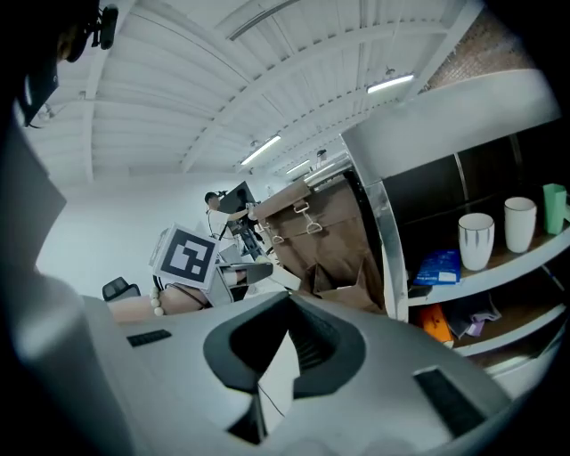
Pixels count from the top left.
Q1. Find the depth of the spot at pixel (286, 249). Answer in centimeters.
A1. Depth: 32 cm.

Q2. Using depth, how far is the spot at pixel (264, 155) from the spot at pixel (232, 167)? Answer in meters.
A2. Approximately 1.05 m.

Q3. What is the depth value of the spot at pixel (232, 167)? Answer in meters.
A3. The camera is 3.64 m from the spot at pixel (232, 167).

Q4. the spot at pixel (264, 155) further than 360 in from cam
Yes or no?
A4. No.

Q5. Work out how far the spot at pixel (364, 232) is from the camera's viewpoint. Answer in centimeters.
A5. Maybe 21 cm.

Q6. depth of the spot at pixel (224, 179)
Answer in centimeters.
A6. About 331 cm from the camera.

